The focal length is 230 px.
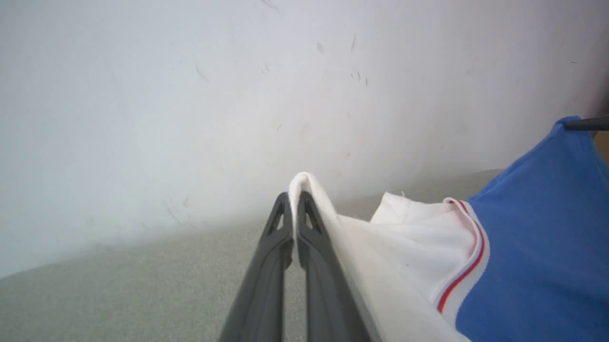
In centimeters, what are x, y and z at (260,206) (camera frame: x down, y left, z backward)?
(9.4, 9.3, -53.0)

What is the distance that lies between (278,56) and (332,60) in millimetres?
97

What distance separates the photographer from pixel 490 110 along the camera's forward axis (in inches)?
22.25

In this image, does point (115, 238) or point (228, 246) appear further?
point (115, 238)

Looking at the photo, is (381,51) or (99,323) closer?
(99,323)

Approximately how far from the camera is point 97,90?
1.156 ft

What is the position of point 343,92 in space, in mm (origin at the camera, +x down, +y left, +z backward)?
(-139, -78, -454)

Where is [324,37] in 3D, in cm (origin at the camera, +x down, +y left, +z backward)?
(-21.8, -3.7, -40.0)

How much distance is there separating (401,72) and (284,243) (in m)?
0.485

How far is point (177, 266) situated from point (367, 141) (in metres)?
0.417

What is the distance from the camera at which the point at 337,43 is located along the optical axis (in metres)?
0.410

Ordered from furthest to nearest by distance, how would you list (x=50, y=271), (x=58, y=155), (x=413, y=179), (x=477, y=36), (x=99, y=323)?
(x=413, y=179) → (x=477, y=36) → (x=58, y=155) → (x=50, y=271) → (x=99, y=323)

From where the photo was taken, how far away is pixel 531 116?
0.609 meters

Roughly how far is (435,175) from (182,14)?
25.48 inches

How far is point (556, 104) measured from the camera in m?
0.613

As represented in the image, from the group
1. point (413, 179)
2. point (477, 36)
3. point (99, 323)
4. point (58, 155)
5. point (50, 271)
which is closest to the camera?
point (99, 323)

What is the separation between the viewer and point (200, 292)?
274 mm

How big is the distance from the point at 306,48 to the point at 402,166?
35.8 cm

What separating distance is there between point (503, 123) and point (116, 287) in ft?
2.813

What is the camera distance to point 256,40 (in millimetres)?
377

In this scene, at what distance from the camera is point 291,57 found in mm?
401

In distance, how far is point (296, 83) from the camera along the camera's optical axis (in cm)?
42.3

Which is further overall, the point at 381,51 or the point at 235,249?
the point at 381,51
